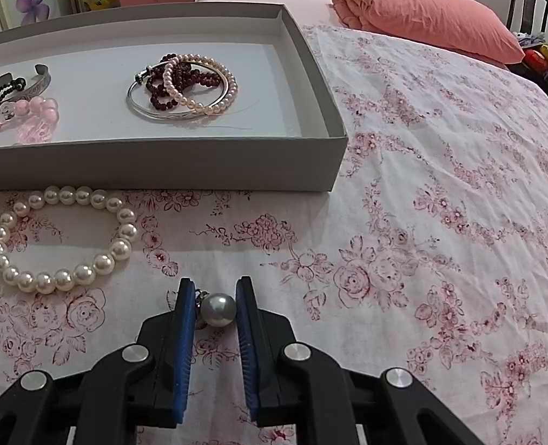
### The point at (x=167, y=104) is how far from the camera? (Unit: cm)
19.4 centimetres

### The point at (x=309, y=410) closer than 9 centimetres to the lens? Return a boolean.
true

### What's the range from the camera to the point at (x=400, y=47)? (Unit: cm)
32.0 centimetres

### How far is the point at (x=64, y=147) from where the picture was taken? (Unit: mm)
123 millimetres

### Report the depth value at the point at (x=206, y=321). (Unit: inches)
4.7 inches

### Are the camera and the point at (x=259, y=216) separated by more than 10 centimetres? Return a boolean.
true

